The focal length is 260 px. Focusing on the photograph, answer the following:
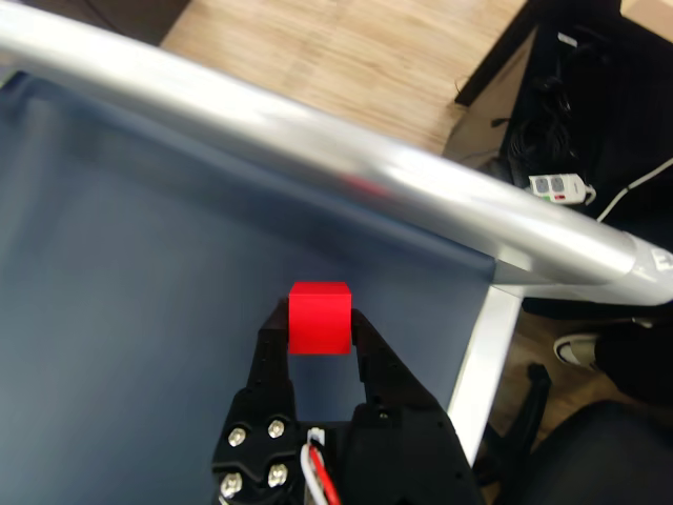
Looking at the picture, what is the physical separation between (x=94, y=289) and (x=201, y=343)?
8.9cm

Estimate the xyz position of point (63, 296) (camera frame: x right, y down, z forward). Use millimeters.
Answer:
(-194, 32, 187)

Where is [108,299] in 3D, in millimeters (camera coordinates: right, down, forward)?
(-161, 34, 188)

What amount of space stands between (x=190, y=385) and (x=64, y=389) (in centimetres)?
8.9

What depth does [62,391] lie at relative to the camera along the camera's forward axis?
17.9 centimetres

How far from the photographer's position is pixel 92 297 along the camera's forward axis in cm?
18.8

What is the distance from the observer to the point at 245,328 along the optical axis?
187 mm

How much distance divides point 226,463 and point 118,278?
7.05 inches

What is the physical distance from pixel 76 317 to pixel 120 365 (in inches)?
1.91

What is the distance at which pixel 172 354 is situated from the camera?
0.185m

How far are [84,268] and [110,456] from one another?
13.3 cm

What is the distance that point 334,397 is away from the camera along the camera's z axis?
18.2 cm

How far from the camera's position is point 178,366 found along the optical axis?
184mm

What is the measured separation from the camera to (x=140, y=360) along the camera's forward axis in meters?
0.184

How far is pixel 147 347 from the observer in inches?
7.29

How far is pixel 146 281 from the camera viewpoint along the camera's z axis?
19.0cm

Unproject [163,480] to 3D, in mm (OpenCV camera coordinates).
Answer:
(-113, 155, 174)
